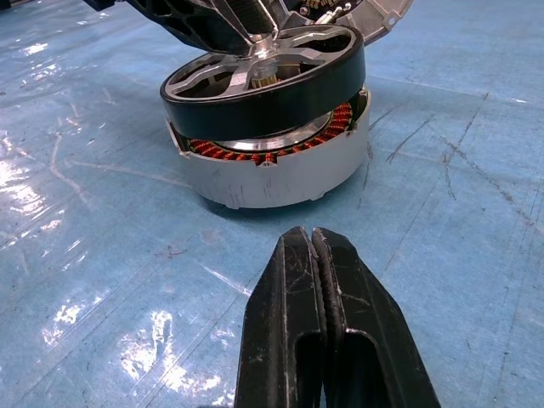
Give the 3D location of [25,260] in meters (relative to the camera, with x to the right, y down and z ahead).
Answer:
(-0.115, 0.025, 0.157)

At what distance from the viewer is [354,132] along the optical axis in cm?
13.0

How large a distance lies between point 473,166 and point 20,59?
505mm

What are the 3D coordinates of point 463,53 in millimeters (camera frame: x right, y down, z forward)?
(137, -109, 234)

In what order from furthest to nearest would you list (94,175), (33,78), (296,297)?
(33,78), (94,175), (296,297)

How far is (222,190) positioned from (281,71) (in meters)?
0.055

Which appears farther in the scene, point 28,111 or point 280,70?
point 28,111

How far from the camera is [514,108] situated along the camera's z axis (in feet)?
0.587

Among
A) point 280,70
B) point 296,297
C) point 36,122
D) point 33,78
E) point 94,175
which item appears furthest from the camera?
point 33,78

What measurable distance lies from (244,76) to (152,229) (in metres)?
0.081

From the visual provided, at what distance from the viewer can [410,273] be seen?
11.9cm

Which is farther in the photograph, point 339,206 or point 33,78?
point 33,78

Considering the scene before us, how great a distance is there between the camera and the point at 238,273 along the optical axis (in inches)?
5.22

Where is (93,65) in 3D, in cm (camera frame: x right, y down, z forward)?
(-18.1, -14.8, 34.5)

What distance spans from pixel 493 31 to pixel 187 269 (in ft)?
0.929

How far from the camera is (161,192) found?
0.575 ft

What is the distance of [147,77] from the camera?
0.963ft

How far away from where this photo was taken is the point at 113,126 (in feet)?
0.778

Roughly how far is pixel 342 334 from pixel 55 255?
0.489ft

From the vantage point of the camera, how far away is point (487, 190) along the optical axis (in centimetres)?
14.1

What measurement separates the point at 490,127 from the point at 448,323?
0.380 feet

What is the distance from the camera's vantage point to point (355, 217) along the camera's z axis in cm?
14.2
